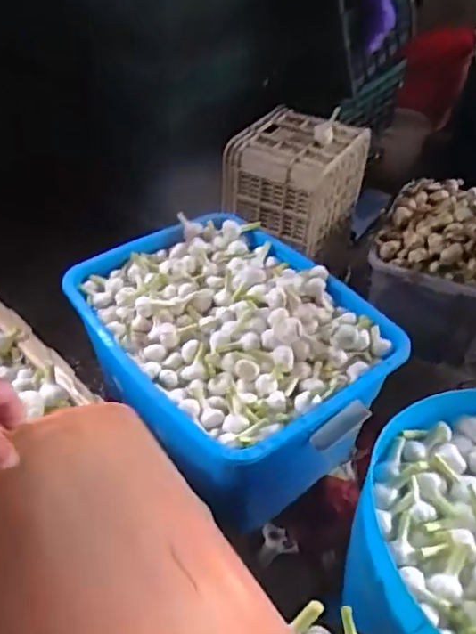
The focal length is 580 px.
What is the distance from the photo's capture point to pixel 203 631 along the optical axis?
40.7 centimetres

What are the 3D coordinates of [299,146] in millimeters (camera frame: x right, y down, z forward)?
(163, -456, 1607)

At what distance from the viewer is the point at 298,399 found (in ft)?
3.625

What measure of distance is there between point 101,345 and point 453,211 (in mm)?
982

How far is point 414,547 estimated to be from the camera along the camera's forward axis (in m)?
0.894

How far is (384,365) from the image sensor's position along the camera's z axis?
1157 mm

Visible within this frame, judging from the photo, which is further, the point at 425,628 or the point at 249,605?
the point at 425,628

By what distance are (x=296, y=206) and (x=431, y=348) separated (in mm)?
565

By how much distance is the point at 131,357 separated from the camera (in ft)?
3.927

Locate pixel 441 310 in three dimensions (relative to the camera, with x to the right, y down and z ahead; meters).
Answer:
(0.546, -0.016, 1.589)

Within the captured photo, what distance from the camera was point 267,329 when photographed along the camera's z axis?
1.187 metres

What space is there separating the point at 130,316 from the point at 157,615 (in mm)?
942

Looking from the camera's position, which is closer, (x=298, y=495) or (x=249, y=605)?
(x=249, y=605)

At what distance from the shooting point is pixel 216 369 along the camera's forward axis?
116.2 cm

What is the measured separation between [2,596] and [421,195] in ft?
5.138

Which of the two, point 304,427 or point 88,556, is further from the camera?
point 304,427

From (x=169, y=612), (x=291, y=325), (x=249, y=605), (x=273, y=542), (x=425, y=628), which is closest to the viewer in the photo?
(x=169, y=612)

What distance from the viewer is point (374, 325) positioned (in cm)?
122.9

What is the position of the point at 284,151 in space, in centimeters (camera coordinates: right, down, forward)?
(12.2, -43.3, 157.0)

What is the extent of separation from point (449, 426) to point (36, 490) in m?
0.847

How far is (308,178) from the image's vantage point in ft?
5.034

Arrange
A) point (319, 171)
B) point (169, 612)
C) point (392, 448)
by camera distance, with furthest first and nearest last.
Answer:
1. point (319, 171)
2. point (392, 448)
3. point (169, 612)

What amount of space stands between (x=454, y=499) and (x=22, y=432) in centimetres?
76.8
